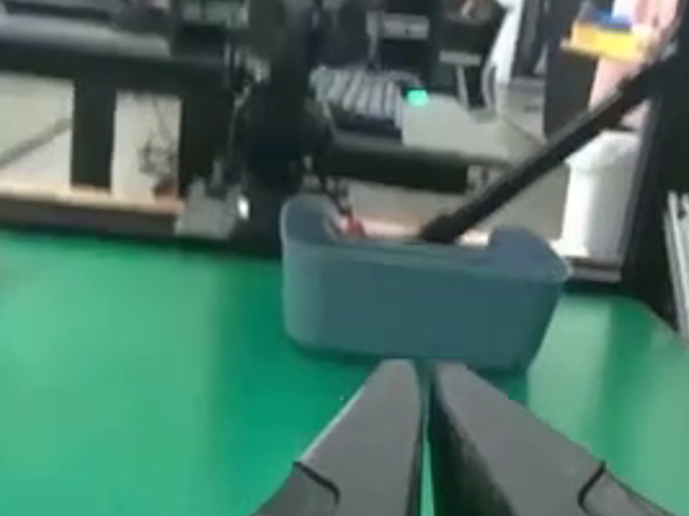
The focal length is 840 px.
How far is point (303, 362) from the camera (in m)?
0.562
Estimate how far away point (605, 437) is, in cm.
52.4
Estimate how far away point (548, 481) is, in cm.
7.2
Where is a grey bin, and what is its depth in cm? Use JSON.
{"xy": [421, 300], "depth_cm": 56.5}
